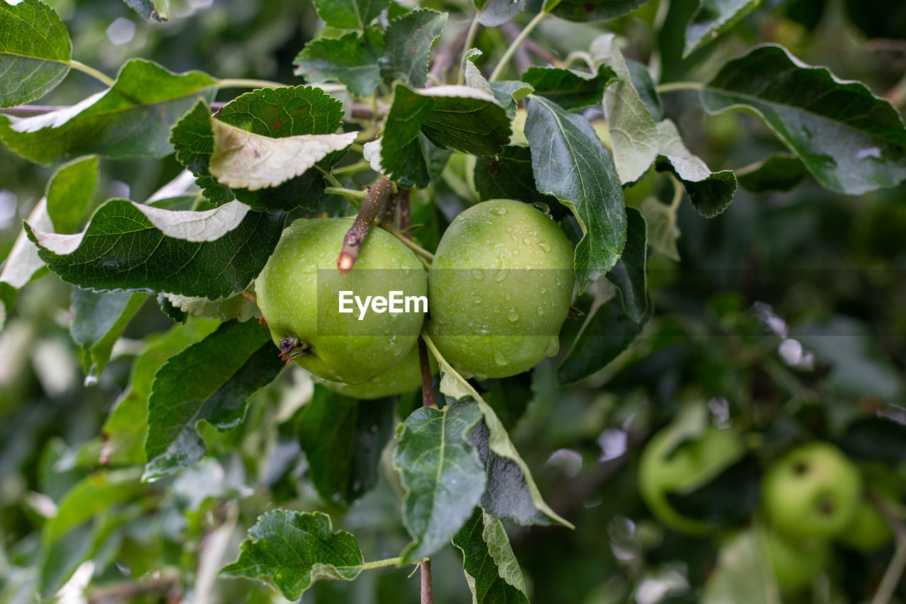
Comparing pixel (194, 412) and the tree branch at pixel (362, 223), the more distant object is pixel (194, 412).
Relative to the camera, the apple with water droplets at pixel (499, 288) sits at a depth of 36 centimeters.
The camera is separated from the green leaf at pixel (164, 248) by 36 centimeters.
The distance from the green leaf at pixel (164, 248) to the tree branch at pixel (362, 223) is 7 centimeters.
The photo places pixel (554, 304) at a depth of 37 centimeters.
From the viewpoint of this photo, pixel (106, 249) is 35 centimeters away.
